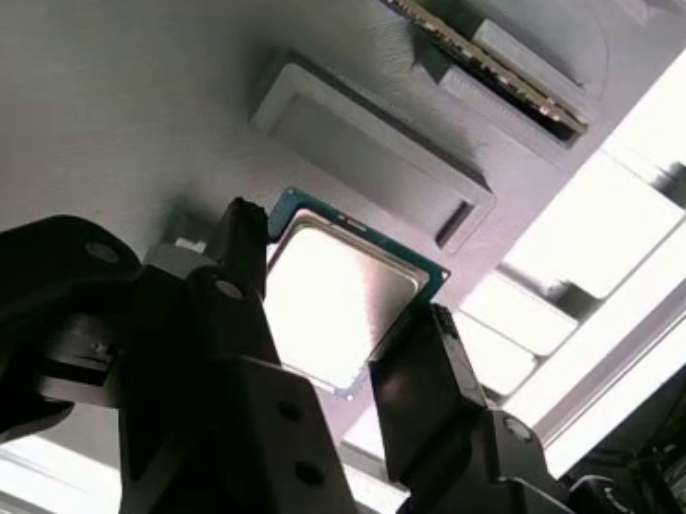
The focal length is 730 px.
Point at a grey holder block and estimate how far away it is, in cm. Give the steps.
Position in the image: (357, 143)
Edges: (265, 84), (479, 223)
Apparent size = √((479 − 265)² + (223 − 84)²) = 255 px
Real size ≈ 5.9 cm
Distance from the camera = focal length × real size / apparent size = 730 × 5.9 / 255 = 16.9 cm
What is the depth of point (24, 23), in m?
0.159
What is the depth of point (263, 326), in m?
0.109
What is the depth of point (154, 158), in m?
0.175
